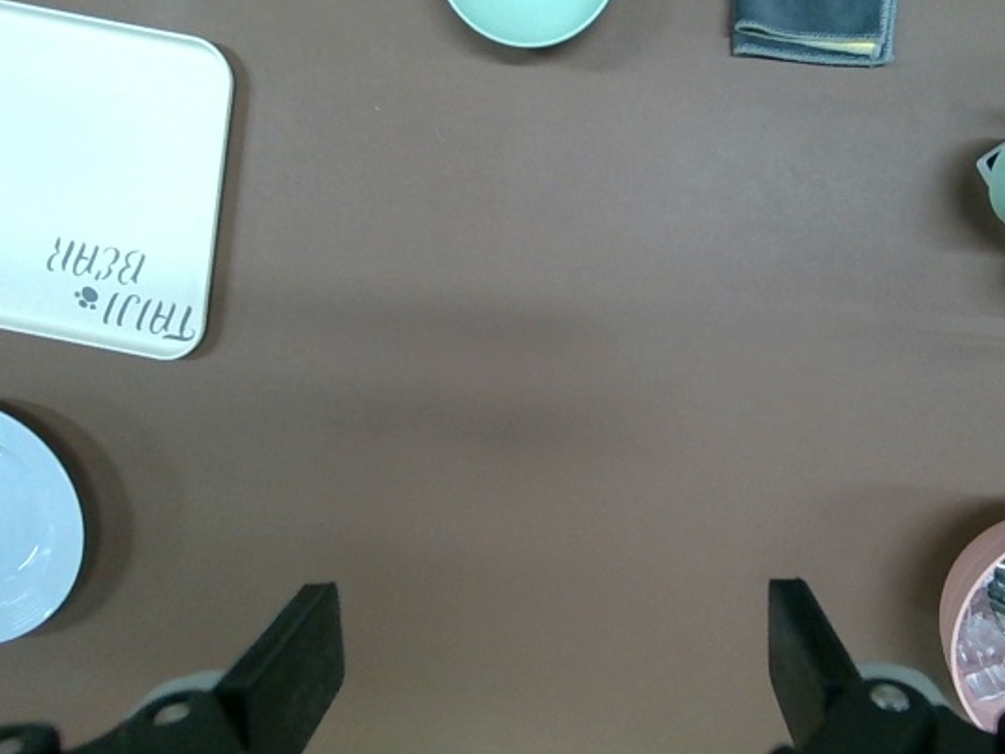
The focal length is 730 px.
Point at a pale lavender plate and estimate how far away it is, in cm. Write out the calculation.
Pixel: (29, 522)
Endpoints: (43, 439), (43, 623)
Apparent span = 623 - 439 = 184 px
Real span ≈ 16.1 cm
Distance = focal length × real span / apparent span = 730 × 16.1 / 184 = 63.9 cm
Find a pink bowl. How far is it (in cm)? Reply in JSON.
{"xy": [970, 588], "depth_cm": 53.1}
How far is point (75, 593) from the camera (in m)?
0.652
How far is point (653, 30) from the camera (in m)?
0.568
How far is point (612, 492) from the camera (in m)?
0.618
